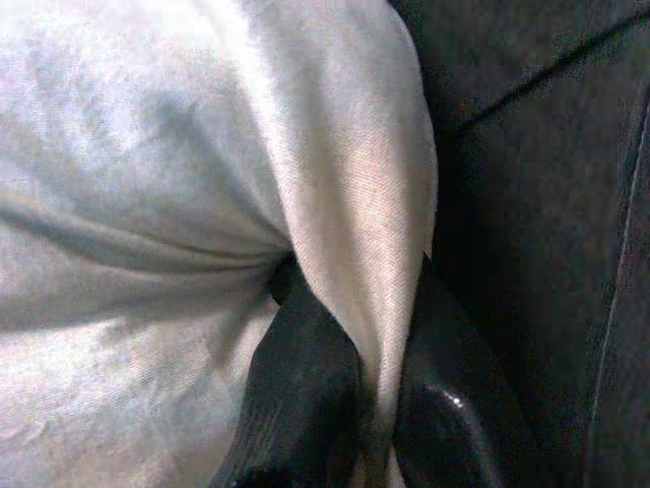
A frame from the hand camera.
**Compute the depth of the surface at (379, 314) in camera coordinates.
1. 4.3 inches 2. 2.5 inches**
2

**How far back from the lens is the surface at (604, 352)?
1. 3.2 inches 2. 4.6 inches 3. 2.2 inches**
2

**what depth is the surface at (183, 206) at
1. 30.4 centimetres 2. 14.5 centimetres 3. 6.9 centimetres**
3

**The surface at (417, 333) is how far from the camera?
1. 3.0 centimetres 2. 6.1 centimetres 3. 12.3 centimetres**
2

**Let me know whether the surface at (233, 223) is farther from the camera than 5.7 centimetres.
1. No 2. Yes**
2

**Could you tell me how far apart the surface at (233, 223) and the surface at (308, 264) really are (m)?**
0.018 metres

